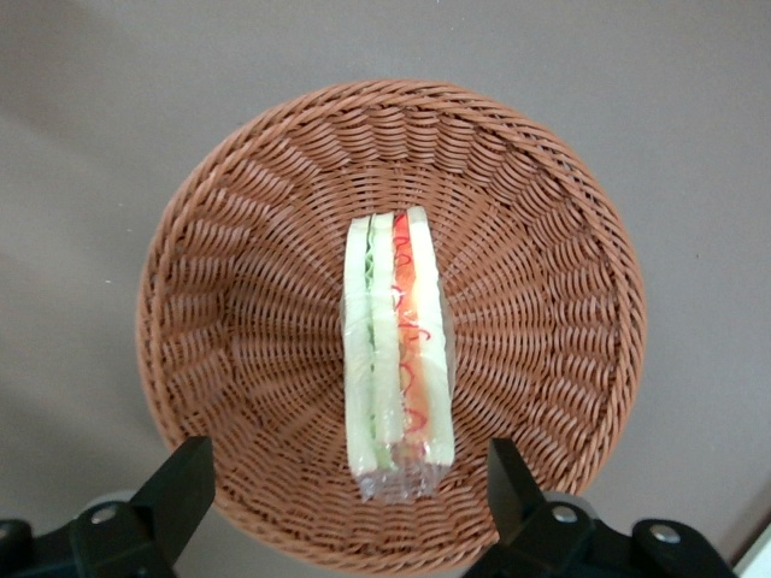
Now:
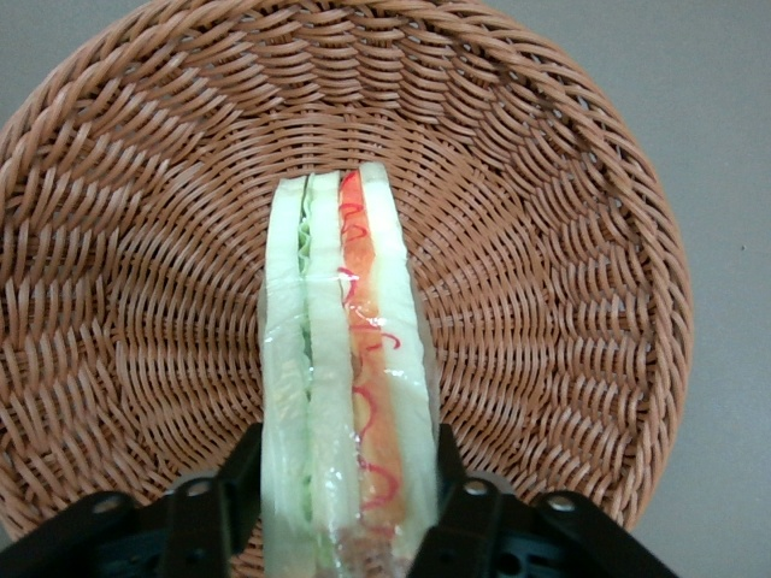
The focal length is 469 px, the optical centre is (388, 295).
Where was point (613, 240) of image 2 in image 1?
[590, 258]
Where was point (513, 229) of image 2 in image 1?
[519, 248]
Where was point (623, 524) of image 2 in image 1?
[599, 458]
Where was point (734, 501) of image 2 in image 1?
[693, 449]
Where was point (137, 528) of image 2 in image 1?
on the gripper
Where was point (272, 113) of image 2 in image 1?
[343, 169]
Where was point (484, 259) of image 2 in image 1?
[498, 271]
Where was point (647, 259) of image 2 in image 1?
[612, 272]
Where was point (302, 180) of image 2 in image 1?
[367, 220]
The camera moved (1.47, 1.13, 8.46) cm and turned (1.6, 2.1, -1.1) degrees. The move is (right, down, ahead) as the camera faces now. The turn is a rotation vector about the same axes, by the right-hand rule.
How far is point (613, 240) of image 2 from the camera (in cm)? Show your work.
Match in image 1: (590, 258)
Lens distortion: small
Without the rotation = (590, 258) rotated by (-1.6, -2.1, 1.1) degrees = (570, 275)
Disparity in x = 570 - 613 = -43 px
Pixels from centre = 570 - 388 = 182 px
Depth = (focal length × move right - pixels from centre × move ahead) / disparity = (469 × 1.47 - 182 × 8.46) / (-43) = (689.43 - 1539.72) / (-43) = -850.29 / (-43) = 19.8 cm
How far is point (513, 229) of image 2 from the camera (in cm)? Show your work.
Match in image 1: (519, 248)
Lens distortion: small
Without the rotation = (519, 248) rotated by (-1.6, -2.1, 1.1) degrees = (501, 264)
Disparity in y = 264 - 229 = 35 px
Pixels from centre = 264 - 295 = -31 px
Depth = (focal length × move down - pixels from centre × move ahead) / disparity = (469 × 1.13 - (-31) × 8.46) / 35 = (529.97 - (-262.26)) / 35 = 792.23 / 35 = 22.6 cm
